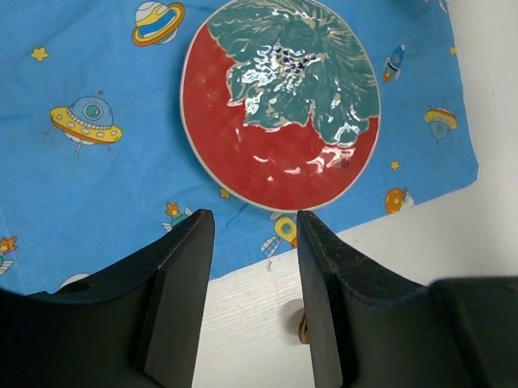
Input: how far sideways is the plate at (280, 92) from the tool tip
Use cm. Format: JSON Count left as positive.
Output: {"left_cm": -2.0}
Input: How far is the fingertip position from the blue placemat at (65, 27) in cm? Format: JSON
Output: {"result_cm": 26.4}
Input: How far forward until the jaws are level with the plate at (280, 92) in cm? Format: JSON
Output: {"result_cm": 22.1}
